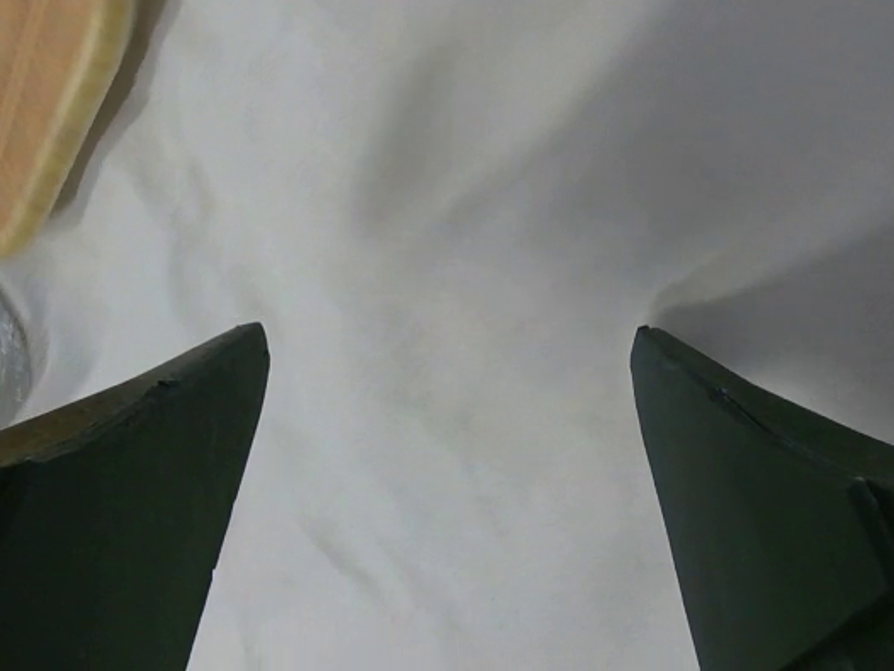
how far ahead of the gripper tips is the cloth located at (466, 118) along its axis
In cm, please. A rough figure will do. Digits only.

5

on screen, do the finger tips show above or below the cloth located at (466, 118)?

Below

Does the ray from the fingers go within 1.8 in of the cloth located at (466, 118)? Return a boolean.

True

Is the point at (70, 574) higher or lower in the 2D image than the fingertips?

Lower

